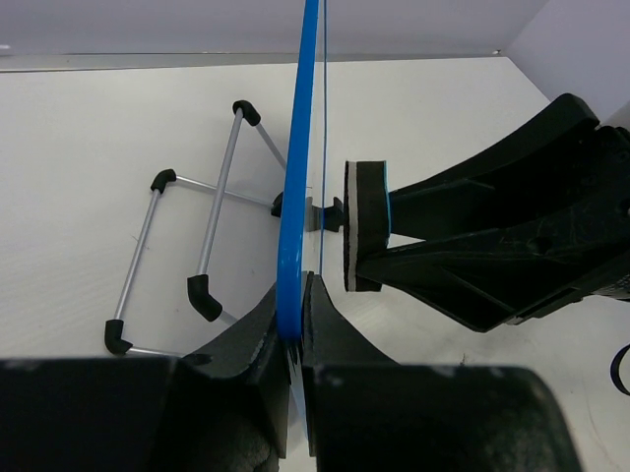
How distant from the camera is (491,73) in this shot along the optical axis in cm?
77.6

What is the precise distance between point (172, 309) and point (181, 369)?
263 mm

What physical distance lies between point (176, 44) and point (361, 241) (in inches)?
15.64

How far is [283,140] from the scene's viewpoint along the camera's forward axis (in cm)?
42.1

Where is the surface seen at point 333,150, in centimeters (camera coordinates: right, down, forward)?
(2.3, -10.3, 44.6)

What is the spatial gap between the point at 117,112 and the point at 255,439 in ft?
1.194

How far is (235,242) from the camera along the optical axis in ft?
1.085

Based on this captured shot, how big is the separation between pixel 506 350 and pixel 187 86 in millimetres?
430

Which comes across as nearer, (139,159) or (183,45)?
(139,159)

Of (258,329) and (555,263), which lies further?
(555,263)

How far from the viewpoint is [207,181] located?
1.153 ft

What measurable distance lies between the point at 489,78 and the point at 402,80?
0.270 metres

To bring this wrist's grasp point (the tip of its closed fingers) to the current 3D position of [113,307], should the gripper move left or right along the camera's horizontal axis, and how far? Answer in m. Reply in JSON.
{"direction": "left", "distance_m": 0.132}

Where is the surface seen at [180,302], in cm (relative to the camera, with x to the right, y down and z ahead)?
(-9.8, 4.6, 28.5)

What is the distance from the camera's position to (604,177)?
16.9 centimetres

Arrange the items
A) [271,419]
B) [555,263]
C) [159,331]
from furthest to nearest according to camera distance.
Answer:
1. [159,331]
2. [555,263]
3. [271,419]

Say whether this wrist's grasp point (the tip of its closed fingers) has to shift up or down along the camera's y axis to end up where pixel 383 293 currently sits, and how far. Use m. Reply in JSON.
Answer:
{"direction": "down", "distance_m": 0.033}

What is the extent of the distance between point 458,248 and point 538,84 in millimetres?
928

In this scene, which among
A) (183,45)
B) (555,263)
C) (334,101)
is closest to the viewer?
(555,263)

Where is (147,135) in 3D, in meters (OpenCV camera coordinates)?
(-0.151, -0.096, 0.351)

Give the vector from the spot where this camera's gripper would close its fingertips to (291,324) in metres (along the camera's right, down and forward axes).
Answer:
(0.000, 0.003, -0.054)

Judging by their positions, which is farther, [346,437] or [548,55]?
[548,55]

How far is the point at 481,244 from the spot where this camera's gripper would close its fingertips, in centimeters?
8.5

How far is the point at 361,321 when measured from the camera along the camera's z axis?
0.340 m

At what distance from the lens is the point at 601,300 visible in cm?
51.6

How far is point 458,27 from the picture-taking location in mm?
735

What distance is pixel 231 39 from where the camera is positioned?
0.480m
